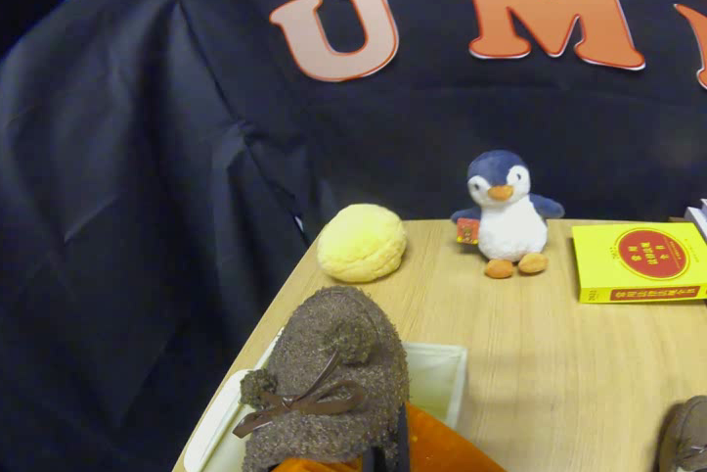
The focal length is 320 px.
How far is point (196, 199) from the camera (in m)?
0.783
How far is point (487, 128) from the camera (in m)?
0.600
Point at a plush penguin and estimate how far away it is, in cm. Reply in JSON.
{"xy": [506, 213], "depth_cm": 48.3}
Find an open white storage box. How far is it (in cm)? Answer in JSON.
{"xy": [437, 375], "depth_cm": 24.6}
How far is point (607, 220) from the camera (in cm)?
60.4
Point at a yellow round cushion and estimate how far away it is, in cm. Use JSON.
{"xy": [361, 243], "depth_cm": 53.6}
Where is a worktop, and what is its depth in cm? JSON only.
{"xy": [564, 380], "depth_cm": 35.5}
